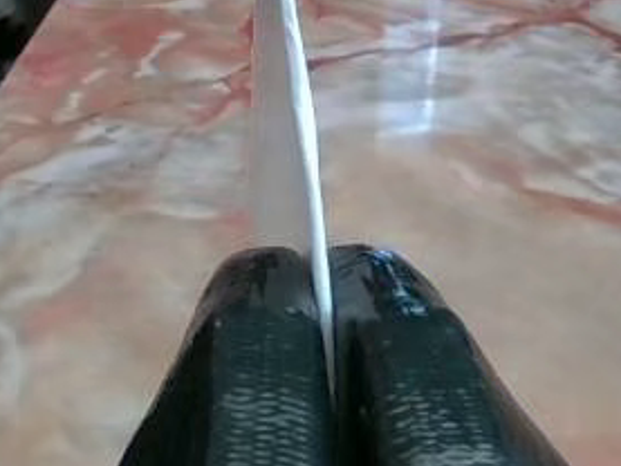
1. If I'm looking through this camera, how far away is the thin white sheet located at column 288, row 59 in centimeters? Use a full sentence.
The picture puts the thin white sheet located at column 288, row 59 at a depth of 10.4 centimetres.
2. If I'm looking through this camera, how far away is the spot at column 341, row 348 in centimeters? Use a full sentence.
The picture puts the spot at column 341, row 348 at a depth of 7.6 centimetres.
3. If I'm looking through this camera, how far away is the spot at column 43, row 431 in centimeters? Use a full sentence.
The picture puts the spot at column 43, row 431 at a depth of 25.9 centimetres.
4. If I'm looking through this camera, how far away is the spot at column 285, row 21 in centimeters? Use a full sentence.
The picture puts the spot at column 285, row 21 at a depth of 10.1 centimetres.
